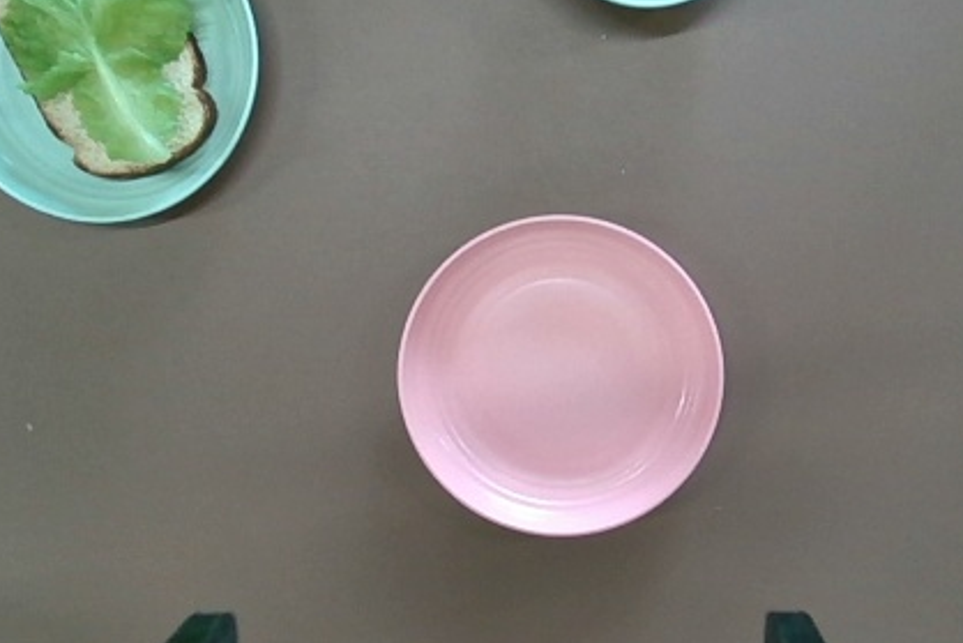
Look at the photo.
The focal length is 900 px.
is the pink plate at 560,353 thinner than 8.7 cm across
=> no
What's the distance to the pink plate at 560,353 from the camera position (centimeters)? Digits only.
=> 56.6
